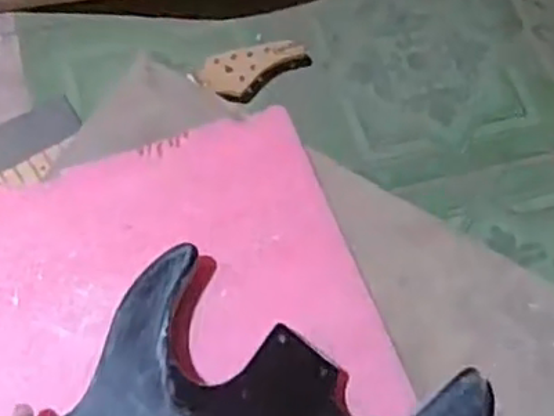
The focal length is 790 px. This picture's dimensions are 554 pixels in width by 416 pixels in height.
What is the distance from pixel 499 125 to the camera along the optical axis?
1.21m

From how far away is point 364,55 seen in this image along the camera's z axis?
1239 mm

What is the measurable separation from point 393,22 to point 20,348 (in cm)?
85.6

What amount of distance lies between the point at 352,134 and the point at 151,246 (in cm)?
56.7

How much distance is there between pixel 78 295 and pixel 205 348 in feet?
0.37

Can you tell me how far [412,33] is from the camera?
1.25 metres

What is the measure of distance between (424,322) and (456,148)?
56.0 centimetres

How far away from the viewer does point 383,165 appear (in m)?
1.14

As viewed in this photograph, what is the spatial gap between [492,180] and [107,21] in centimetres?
62.4

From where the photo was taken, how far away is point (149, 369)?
0.57 meters

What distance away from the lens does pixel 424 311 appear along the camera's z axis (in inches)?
26.37

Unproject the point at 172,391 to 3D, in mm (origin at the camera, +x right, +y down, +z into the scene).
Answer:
(-76, 130, 574)

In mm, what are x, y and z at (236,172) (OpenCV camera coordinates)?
(-36, -32, 689)

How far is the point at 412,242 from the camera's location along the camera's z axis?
692 millimetres

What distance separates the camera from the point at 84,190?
26.16 inches

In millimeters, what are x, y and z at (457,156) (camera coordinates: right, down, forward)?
(259, -76, 1174)

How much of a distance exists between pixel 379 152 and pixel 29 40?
21.81 inches

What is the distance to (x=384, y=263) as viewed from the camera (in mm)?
676
